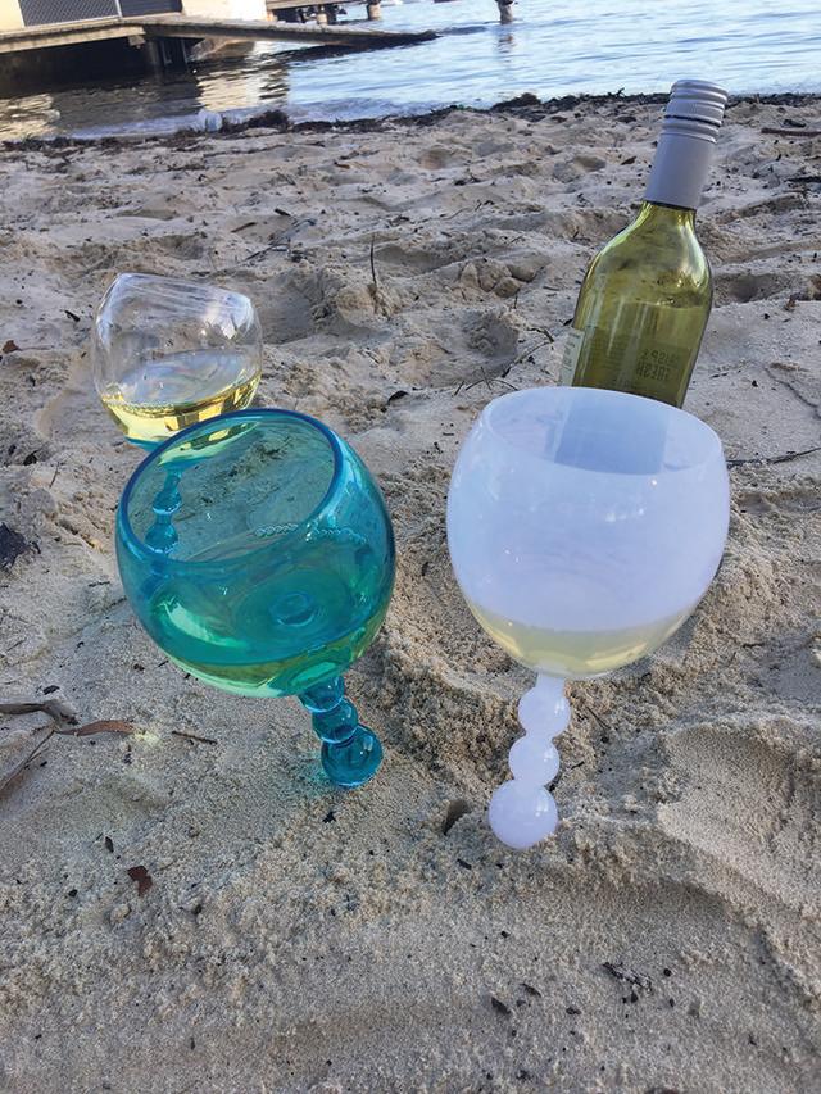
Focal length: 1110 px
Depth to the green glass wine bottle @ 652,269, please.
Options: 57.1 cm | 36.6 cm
57.1 cm
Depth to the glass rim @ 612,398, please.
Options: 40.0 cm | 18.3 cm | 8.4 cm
40.0 cm
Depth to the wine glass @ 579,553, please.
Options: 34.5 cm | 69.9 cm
34.5 cm
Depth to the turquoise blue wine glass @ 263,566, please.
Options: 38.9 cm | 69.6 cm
38.9 cm
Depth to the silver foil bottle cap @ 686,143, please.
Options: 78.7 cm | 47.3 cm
47.3 cm
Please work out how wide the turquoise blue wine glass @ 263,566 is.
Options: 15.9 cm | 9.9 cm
9.9 cm
